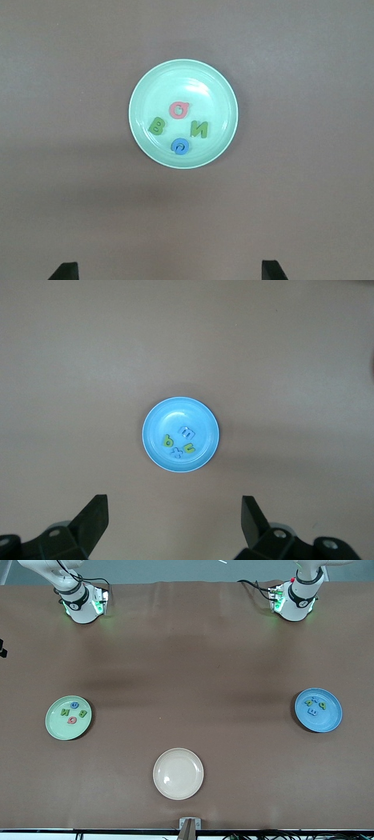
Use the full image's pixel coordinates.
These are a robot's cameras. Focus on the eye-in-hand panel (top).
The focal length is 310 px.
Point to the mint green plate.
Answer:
(147,94)

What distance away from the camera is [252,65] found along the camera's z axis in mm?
569

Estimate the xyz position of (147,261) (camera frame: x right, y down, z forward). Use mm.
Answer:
(-83, 253, 635)

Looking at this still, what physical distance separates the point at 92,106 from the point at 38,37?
0.158 meters

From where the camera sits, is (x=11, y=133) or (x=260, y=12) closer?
(x=260, y=12)

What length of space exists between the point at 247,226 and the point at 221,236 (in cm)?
5.7

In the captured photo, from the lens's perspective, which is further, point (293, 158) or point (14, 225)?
point (14, 225)

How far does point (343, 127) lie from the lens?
576 mm

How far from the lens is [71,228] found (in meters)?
0.632

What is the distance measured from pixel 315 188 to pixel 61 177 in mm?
502

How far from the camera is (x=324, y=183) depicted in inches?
23.34

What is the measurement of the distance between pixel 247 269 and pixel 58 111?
0.494 metres

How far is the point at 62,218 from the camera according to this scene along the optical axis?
0.630 meters

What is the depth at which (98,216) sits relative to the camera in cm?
62.6

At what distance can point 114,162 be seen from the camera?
23.93 inches

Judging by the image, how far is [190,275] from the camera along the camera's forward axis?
2.082ft

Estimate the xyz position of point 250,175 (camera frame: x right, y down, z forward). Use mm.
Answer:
(123, 69, 598)
